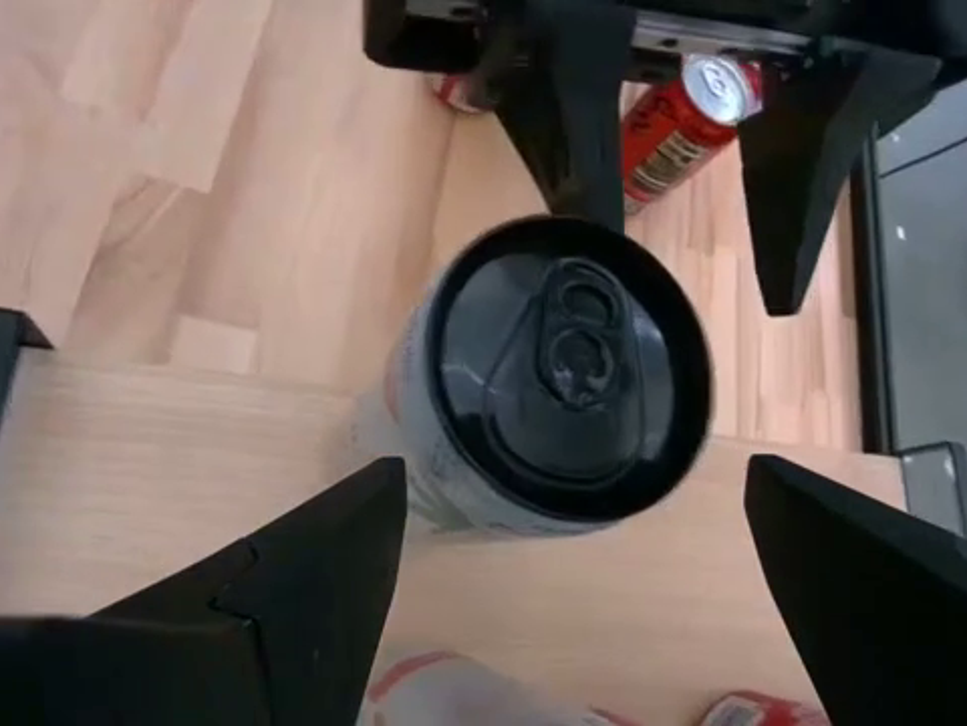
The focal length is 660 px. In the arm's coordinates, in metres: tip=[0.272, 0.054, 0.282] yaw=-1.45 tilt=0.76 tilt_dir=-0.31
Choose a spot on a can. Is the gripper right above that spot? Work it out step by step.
Can: pixel (538, 406)
Where the gripper would land: (543, 492)
Gap right in the picture ≈ -0.001 m
Gap up in the picture ≈ 0.017 m
Picture right, in the arm's axes = (cos(yaw), sin(yaw)) = (cos(-1.45), sin(-1.45)) = (0.121, -0.993)
Picture up, in the arm's axes = (-sin(yaw), cos(yaw)) = (0.993, 0.121)
Move = gap right × picture right + gap up × picture up = -0.001 × (0.121, -0.993) + 0.017 × (0.993, 0.121) = (0.017, 0.003) m
Target = tip + move = (0.272, 0.054) + (0.017, 0.003) = (0.289, 0.057) m
Length of the move = √(0.017² + 0.003²) = 0.017 m
Lined up (within 0.02 m)? 0.017 < 0.02, so yes
